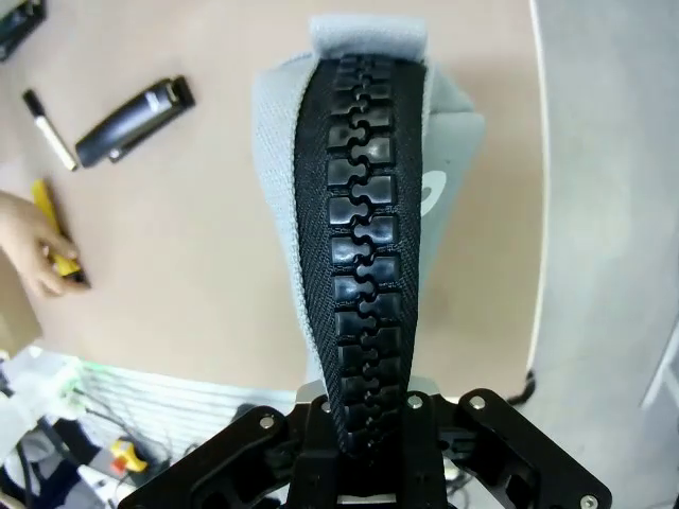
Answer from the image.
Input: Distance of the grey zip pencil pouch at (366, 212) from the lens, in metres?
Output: 0.071 m
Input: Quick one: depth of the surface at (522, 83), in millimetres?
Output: 238 mm
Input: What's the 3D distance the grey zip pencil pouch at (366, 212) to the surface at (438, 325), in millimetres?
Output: 283 mm
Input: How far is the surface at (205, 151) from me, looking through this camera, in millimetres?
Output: 315 mm
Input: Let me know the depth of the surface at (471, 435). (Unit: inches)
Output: 3.7 in
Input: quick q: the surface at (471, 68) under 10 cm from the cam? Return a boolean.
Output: false
